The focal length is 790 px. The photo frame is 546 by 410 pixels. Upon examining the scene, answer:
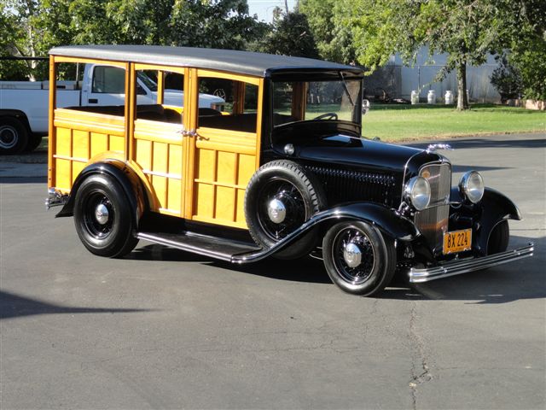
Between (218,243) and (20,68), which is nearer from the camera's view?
(218,243)

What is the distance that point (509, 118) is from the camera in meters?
32.5

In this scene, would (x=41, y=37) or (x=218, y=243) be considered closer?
(x=218, y=243)

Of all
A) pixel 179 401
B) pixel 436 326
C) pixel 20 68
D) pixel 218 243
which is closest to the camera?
pixel 179 401

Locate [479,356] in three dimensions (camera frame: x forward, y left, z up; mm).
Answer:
(5293, -1375, -1010)

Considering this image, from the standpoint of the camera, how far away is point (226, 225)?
7605mm

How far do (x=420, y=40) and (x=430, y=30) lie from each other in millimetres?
930

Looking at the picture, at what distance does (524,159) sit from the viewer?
1734cm

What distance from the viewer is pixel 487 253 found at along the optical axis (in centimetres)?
754

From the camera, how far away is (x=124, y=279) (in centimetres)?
733

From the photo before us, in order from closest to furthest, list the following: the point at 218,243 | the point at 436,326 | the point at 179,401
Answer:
the point at 179,401 < the point at 436,326 < the point at 218,243

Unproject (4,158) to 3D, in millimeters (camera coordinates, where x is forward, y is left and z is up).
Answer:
(17344, 5866, 1016)

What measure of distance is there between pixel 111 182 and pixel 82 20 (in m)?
13.9

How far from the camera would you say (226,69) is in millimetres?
7422

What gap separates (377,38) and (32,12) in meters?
12.4

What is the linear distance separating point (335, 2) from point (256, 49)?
2125cm

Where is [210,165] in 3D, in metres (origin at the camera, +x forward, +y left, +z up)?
(7.59, 0.60, 0.38)

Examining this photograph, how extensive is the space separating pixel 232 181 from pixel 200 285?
1049 mm

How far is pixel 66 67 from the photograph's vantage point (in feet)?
71.2

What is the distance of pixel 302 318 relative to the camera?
6176 millimetres

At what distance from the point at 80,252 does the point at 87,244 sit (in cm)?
25

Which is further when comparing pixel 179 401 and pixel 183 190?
pixel 183 190

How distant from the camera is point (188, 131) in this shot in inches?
301
